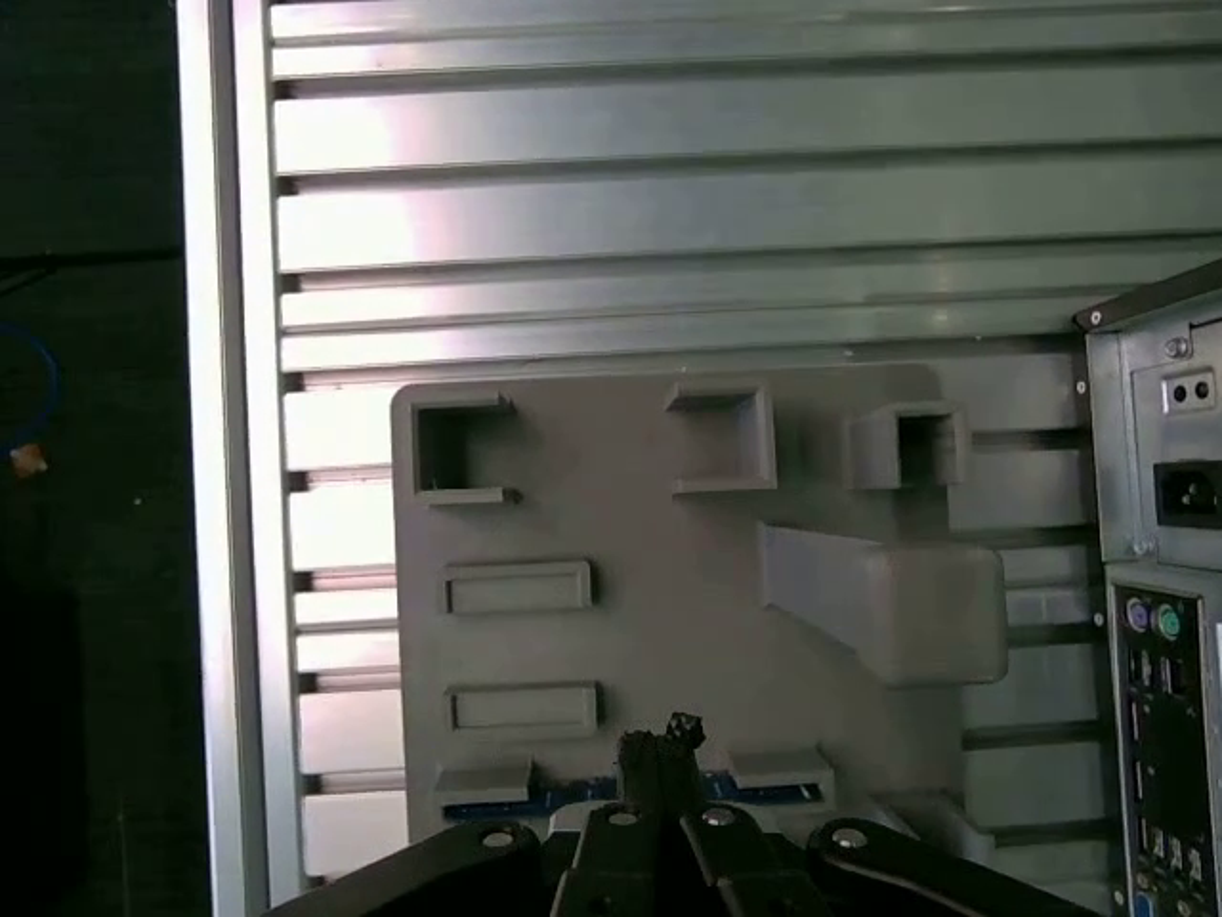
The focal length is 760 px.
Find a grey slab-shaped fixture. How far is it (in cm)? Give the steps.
Pixel: (919, 610)
Opposite edges: (875, 675), (888, 545)
Apparent size = √((888 − 875)² + (675 − 545)²) = 131 px
Actual size ≈ 2.8 cm
Distance = focal length × actual size ÷ apparent size = 760 × 2.8 ÷ 131 = 16.2 cm
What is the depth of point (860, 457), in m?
0.286
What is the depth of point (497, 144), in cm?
30.6
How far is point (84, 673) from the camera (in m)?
1.113
